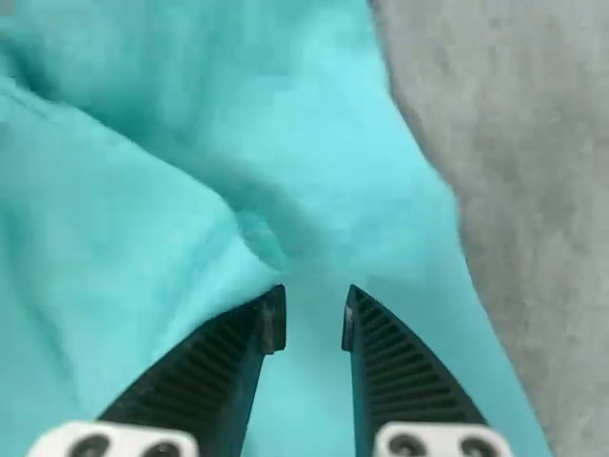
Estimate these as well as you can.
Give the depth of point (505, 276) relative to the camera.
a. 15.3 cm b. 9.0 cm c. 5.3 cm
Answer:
a. 15.3 cm
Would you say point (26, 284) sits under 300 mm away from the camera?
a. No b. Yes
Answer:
b. Yes
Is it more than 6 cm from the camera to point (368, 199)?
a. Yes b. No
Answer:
a. Yes
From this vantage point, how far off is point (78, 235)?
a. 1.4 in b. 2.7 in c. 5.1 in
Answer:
c. 5.1 in
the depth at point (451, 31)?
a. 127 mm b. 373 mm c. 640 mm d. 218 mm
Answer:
a. 127 mm
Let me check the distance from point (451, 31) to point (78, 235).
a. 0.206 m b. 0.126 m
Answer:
b. 0.126 m
